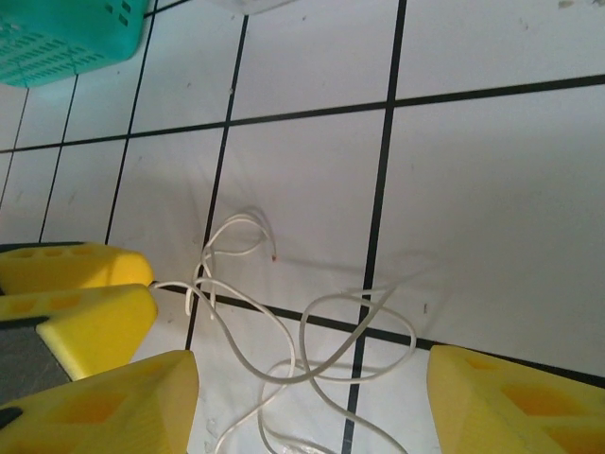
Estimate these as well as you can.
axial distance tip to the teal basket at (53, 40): 21 cm.
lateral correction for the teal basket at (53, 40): 17 cm to the left.
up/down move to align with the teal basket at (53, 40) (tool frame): 8 cm up.
